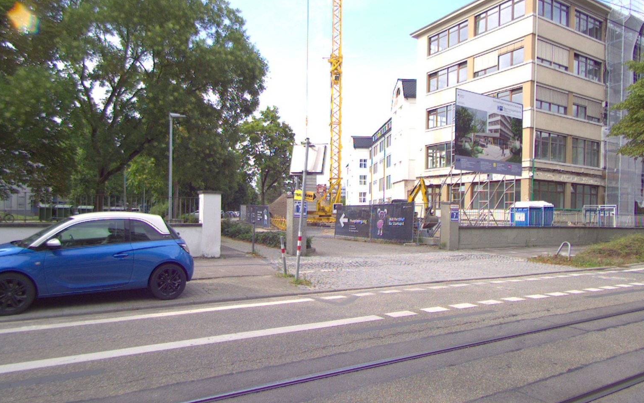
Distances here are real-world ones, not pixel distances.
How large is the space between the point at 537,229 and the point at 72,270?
840 inches

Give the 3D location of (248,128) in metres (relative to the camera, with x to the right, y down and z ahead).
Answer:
(-7.26, -6.89, 40.66)

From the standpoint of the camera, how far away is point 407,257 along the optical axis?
46.5ft

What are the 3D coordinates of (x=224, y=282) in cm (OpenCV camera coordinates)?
(-204, 163, 851)

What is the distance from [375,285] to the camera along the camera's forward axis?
9.20 meters

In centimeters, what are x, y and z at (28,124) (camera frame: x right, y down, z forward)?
(-1127, -286, 1548)

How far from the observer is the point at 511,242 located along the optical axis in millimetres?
20468

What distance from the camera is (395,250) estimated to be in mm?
15799

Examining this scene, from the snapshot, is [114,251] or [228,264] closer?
[114,251]

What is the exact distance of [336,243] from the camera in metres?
18.2

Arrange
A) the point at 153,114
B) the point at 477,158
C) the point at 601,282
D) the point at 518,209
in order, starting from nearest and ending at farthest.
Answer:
the point at 601,282
the point at 153,114
the point at 477,158
the point at 518,209

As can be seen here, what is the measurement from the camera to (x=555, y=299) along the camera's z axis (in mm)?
7665

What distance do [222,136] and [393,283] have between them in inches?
618

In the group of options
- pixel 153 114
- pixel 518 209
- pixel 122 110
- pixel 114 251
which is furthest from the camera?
pixel 518 209

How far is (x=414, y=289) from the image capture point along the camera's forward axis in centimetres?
841

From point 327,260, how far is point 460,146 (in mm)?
10031

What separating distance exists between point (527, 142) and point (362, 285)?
32979mm

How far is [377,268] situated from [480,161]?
35.6 ft

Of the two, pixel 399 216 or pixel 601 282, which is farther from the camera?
pixel 399 216

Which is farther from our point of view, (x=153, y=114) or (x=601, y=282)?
(x=153, y=114)

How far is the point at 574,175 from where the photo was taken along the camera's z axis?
40.8m

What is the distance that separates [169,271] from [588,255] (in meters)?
15.2

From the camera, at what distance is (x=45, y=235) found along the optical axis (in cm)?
620
